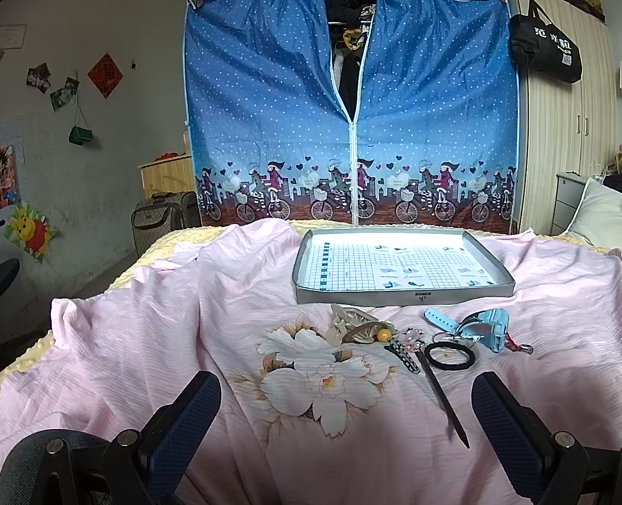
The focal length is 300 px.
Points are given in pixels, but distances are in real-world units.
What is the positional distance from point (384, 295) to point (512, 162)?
1.192m

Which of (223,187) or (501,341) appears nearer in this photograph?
(501,341)

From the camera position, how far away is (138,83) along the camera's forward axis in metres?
2.120

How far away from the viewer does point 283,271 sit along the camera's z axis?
509mm

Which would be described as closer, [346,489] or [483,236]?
[346,489]

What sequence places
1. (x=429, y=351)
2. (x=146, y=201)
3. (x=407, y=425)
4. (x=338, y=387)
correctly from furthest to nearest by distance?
(x=146, y=201) > (x=429, y=351) > (x=338, y=387) > (x=407, y=425)

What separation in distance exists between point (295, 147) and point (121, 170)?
182.7 centimetres

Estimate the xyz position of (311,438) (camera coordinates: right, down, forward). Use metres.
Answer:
(-0.003, 0.136, 0.191)

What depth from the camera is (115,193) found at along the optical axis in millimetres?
2090

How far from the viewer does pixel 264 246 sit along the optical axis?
54.2 cm

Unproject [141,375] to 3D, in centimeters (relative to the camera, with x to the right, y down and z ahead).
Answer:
(-18.0, 11.9, 25.5)

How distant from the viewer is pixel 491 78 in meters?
0.967

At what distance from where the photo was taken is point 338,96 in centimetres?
112.9

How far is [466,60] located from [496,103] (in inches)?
9.18

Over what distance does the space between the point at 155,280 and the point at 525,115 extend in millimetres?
1555

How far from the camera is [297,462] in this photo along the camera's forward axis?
0.175 meters

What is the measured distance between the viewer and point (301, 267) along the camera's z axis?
0.521m

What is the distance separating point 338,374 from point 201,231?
25.85 inches

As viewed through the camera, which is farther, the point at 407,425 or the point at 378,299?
the point at 378,299

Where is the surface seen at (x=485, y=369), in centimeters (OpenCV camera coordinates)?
(16.7, 11.0, 23.6)

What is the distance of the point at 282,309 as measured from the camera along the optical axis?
376 mm

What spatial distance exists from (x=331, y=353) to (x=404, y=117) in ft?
3.660

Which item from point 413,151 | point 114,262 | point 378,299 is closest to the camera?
point 378,299
